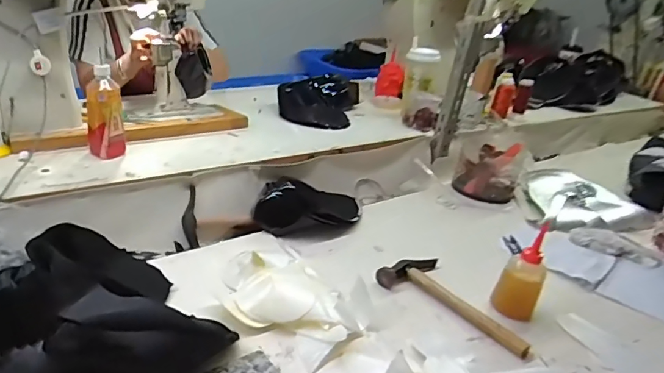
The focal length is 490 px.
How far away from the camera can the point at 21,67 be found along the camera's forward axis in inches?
35.25

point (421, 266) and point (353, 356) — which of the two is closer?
point (353, 356)

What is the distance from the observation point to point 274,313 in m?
0.727

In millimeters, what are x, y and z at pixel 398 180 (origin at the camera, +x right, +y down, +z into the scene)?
(157, -15, 1270)

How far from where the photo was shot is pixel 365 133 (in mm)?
1266

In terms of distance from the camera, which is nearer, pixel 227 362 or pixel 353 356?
pixel 227 362

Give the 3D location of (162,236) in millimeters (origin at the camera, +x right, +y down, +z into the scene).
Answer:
(-324, 95, 890)

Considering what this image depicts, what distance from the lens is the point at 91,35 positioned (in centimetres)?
127.2

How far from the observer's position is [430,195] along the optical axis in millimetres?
1221

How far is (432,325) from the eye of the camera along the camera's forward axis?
808mm

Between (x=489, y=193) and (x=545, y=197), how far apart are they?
0.414ft

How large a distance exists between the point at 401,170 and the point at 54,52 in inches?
33.41

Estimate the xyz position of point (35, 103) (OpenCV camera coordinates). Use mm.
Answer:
(-611, -172, 923)

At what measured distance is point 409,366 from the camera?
68.7 cm

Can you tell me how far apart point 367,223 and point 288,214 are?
0.181m

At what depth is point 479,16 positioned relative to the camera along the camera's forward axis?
1162mm

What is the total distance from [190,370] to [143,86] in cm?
94.9

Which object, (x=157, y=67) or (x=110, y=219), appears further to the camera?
(x=157, y=67)

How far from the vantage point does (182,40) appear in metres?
1.191

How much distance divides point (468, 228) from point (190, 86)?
0.729 meters

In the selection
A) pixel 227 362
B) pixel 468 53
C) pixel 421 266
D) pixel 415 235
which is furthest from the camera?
pixel 468 53

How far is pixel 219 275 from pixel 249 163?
0.970 feet

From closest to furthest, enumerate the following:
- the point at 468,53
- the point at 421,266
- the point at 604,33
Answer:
the point at 421,266 → the point at 468,53 → the point at 604,33
